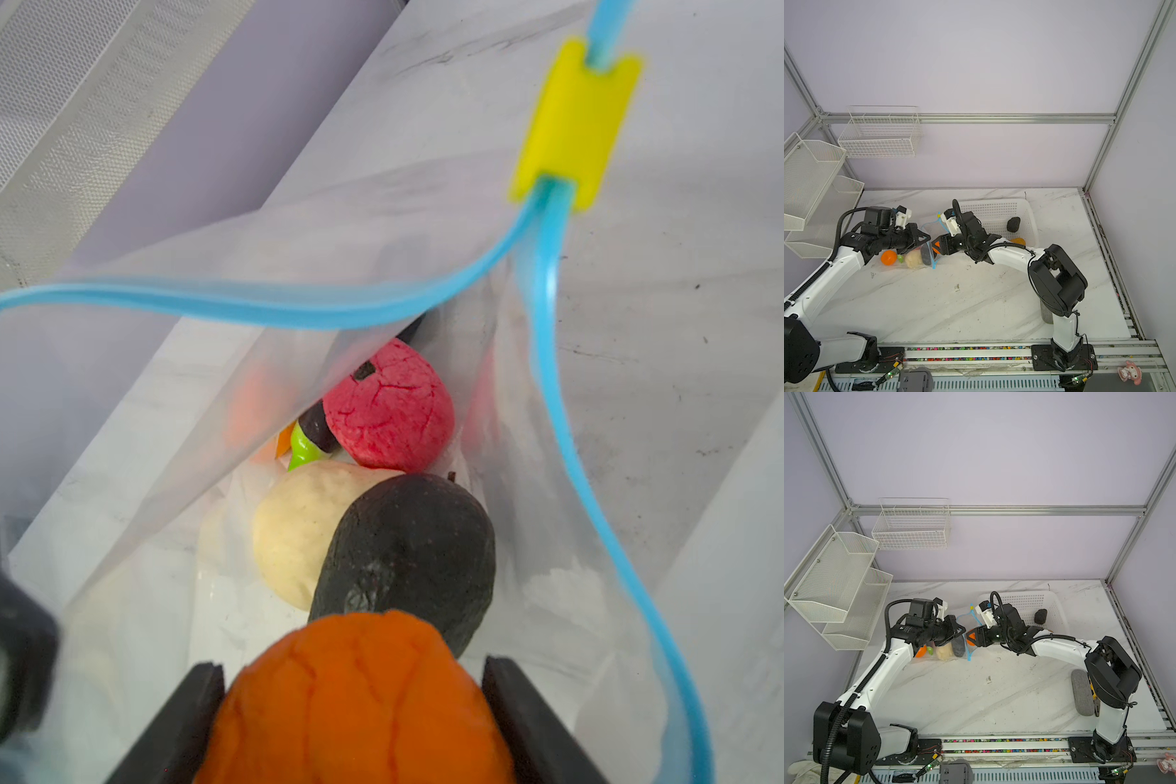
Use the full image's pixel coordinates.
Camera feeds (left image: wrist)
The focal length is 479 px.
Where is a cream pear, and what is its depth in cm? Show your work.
Location: (302, 538)
Endpoints: (266, 581), (348, 464)
Apparent size = √((348 − 266)² + (581 − 464)²) = 143 px
True size ≈ 6.3 cm
Distance = focal length × true size / apparent size = 479 × 6.3 / 143 = 21.1 cm
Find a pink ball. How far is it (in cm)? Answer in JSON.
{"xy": [387, 417], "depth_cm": 23.7}
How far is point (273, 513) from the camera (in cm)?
22.2
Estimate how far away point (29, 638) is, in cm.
6.7
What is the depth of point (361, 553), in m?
0.17
